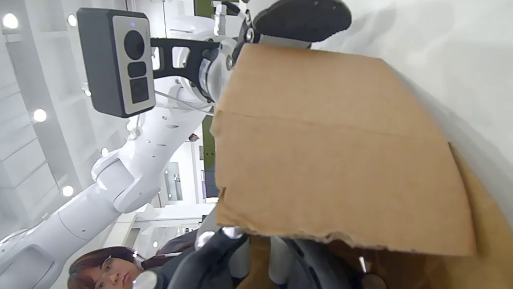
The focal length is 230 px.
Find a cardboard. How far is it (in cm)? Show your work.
Pixel: (325, 146)
Edge pixels: (212, 133), (454, 162)
Size in the image = √((454 − 212)² + (162 − 133)²) = 244 px
Real size ≈ 7.8 cm
Depth = focal length × real size / size in the image = 230 × 7.8 / 244 = 7.4 cm
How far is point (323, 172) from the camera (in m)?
0.067
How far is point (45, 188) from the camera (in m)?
4.278
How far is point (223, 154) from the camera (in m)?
0.067
